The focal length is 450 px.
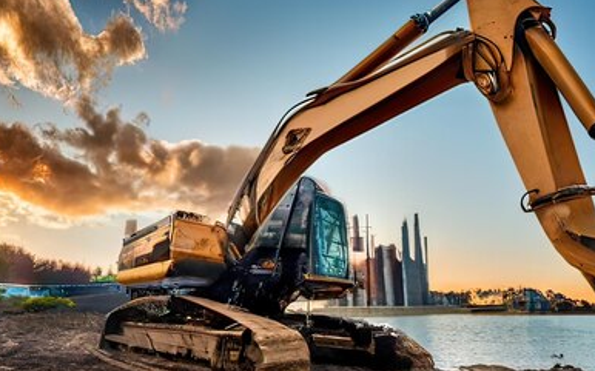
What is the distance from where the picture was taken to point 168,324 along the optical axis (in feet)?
25.0

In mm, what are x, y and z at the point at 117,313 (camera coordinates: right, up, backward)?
(-3898, -2777, -9283)

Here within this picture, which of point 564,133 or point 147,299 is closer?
point 564,133

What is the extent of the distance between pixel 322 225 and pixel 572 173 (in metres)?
3.31

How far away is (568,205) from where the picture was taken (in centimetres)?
394

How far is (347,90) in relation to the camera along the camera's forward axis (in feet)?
20.7

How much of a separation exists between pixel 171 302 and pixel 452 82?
5568mm

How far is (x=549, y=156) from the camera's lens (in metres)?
4.31

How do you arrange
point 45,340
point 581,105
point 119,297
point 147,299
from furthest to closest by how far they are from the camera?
point 119,297 → point 45,340 → point 147,299 → point 581,105

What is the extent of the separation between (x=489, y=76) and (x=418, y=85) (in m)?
0.94

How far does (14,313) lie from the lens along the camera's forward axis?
18.1 m

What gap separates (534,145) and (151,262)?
238 inches

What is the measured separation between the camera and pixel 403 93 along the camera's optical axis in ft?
19.1

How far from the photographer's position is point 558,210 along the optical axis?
13.0 ft

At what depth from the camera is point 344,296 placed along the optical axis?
25.0ft

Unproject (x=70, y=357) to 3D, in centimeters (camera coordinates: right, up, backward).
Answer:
(-447, -340, -830)

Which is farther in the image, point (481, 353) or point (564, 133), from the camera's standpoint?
point (481, 353)

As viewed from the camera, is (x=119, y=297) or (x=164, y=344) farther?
(x=119, y=297)

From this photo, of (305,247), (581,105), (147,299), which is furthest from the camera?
(147,299)

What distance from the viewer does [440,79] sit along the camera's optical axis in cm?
557

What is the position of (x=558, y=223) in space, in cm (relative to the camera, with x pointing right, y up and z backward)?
(207, -32, -390)

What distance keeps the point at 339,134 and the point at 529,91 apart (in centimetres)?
253

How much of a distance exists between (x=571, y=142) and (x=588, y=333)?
60243mm
